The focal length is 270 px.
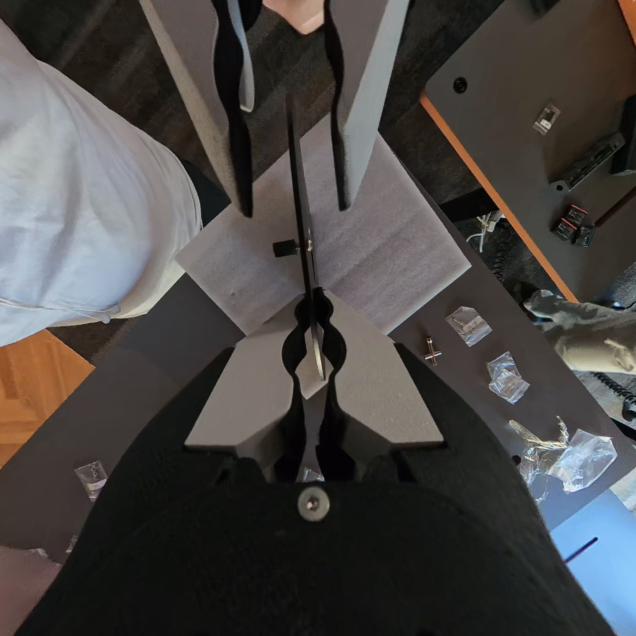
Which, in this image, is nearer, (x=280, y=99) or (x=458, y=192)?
(x=280, y=99)

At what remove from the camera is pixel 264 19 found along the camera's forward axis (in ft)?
3.873

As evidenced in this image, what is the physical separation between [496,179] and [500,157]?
53 millimetres

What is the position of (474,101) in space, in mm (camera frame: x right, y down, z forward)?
(387, -535, 660)

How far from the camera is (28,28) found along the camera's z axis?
1.164 meters

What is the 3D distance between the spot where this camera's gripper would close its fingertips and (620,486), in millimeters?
2812

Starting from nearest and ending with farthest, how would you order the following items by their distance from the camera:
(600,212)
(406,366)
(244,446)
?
(244,446) < (406,366) < (600,212)

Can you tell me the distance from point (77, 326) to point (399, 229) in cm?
173.8

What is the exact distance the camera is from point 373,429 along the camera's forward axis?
0.220 ft

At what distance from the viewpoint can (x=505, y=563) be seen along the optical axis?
0.043 metres

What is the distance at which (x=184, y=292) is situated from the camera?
377mm

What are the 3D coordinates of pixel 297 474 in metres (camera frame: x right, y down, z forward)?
(-0.034, 0.258, 0.440)

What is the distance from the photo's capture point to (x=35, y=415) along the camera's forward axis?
1.488 m

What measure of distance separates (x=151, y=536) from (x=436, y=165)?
5.379 ft

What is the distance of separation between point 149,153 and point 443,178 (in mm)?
1394

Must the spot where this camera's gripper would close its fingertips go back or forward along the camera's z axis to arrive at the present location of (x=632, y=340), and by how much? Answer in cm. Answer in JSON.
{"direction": "forward", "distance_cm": 59.1}

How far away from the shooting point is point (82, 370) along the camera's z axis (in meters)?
1.454

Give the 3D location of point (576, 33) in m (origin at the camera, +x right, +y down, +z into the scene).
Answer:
(0.622, -0.683, 0.641)

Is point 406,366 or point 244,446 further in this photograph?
point 406,366

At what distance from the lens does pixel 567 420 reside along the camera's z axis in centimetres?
43.9

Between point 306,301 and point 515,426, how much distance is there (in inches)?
19.11

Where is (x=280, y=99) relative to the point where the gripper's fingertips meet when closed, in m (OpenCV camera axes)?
(-0.176, -1.010, 1.098)

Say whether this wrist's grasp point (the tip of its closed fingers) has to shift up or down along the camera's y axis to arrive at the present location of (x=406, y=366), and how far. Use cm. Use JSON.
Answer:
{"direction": "down", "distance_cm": 2.9}

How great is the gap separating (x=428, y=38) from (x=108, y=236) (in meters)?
1.680

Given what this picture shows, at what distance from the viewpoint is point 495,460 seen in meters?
0.061

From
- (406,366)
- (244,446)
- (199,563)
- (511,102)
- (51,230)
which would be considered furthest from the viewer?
(511,102)

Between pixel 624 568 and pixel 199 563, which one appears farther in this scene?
pixel 624 568
